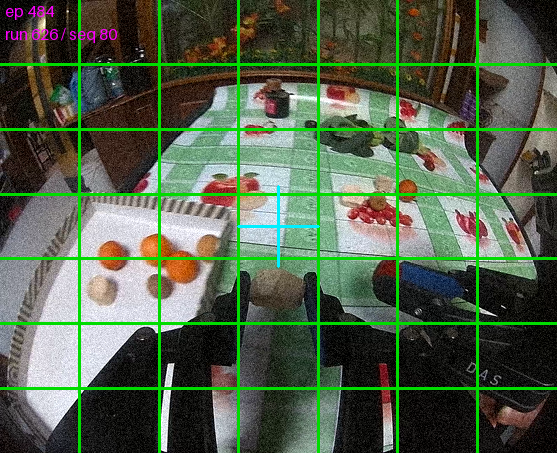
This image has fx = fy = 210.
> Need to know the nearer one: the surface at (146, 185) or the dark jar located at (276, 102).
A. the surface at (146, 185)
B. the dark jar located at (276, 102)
A. the surface at (146, 185)
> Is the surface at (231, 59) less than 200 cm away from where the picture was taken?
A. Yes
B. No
A. Yes
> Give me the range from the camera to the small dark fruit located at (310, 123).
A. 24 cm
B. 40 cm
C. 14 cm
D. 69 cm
B. 40 cm
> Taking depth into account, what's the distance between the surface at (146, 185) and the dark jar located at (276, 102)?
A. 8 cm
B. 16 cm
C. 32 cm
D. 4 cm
C. 32 cm
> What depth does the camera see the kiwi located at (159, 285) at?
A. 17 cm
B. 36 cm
A. 17 cm
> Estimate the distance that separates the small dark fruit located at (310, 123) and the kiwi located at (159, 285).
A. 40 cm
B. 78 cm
A. 40 cm
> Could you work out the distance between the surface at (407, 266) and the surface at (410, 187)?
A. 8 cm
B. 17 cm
B. 17 cm
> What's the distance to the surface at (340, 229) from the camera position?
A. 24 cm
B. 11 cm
A. 24 cm
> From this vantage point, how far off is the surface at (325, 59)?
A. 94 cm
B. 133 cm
A. 94 cm
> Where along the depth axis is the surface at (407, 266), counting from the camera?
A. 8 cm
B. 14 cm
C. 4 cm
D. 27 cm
B. 14 cm
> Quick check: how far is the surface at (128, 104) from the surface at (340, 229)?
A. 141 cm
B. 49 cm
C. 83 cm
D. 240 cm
A. 141 cm
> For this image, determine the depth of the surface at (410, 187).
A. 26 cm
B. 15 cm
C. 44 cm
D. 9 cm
A. 26 cm
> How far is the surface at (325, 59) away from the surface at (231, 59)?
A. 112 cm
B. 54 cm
B. 54 cm
